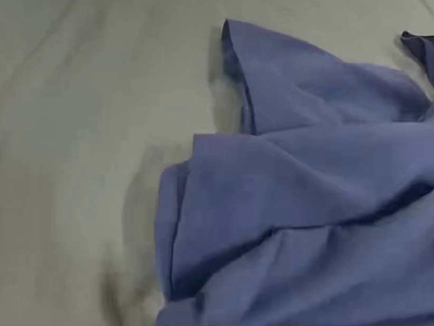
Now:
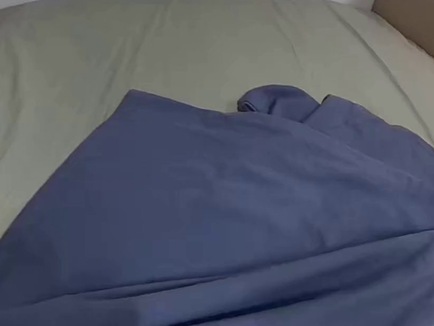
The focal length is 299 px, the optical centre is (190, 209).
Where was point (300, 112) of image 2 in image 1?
moved
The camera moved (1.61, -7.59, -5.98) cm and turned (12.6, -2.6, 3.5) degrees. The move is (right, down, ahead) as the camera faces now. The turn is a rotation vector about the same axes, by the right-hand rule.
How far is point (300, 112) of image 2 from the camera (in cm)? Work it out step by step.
In image 1: it moved, so can't triangulate
Depth by eye ≈ 33.2 cm
